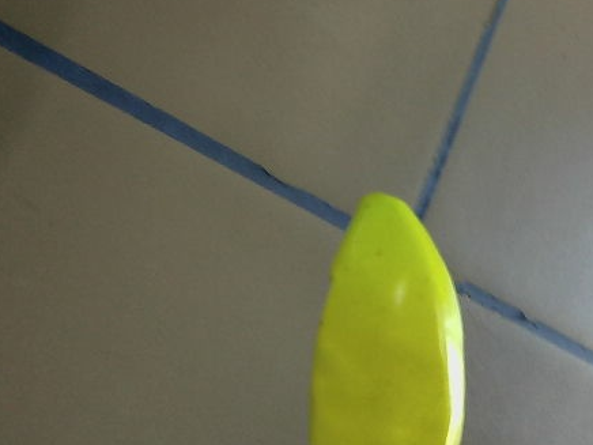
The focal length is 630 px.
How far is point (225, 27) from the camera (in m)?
0.338
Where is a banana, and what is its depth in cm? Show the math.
Location: (386, 396)
Opposite edges: (316, 347), (461, 347)
Span in the image = 461 - 316 = 145 px
Real span ≈ 3.2 cm
Depth = focal length * real span / span in the image = 630 * 3.2 / 145 = 13.9 cm
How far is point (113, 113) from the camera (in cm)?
31.1
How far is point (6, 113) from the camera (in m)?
0.287
